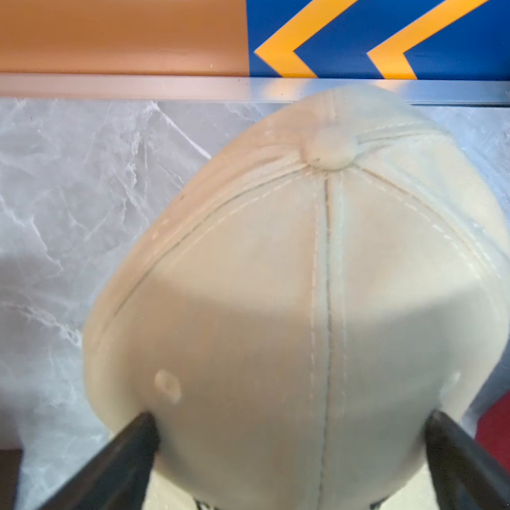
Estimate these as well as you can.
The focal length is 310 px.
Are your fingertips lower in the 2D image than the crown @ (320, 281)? yes
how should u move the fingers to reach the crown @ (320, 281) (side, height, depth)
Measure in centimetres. 0.7 cm to the right, then 4.7 cm up, then 0.6 cm forward
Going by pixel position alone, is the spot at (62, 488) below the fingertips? yes
